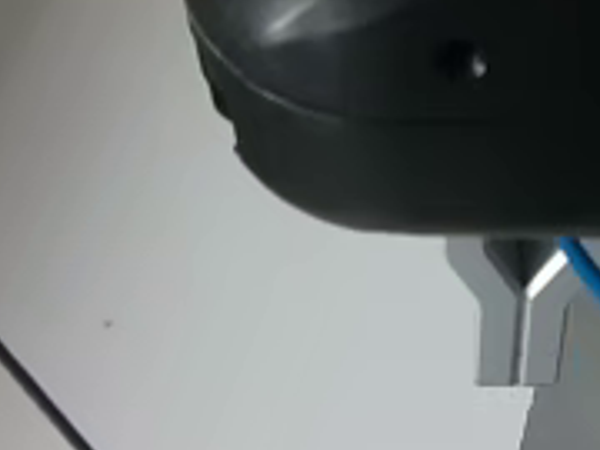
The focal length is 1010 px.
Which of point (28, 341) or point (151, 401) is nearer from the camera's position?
point (151, 401)

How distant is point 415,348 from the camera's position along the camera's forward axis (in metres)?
1.20

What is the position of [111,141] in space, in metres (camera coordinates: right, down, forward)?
(-0.290, -0.128, 1.660)

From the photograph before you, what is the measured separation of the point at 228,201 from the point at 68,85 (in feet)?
1.50

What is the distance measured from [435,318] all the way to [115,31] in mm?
868

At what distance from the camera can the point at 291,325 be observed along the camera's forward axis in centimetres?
130.7

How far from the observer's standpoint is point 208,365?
1.33 m

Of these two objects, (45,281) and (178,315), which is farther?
(45,281)

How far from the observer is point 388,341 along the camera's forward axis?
48.24 inches

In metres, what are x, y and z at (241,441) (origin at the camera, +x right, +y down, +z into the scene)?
(-0.072, 0.265, 1.242)

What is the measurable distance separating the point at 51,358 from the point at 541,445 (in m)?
1.19

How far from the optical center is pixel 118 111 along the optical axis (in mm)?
1692

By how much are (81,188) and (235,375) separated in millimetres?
477

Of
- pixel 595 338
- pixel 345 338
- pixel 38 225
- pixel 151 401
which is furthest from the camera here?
pixel 38 225

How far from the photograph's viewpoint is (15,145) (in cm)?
176.0

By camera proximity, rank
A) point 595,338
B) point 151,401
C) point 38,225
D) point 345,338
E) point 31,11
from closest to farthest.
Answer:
point 595,338 < point 345,338 < point 151,401 < point 38,225 < point 31,11

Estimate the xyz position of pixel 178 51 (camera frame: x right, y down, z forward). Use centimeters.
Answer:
(-19.1, -27.7, 170.8)

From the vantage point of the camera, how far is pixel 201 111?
1607 millimetres

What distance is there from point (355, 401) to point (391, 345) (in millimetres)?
82

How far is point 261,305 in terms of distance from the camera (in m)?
1.35

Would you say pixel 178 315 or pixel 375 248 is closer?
pixel 375 248

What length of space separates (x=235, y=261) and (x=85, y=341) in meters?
0.24

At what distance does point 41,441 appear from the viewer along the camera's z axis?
1.36 metres
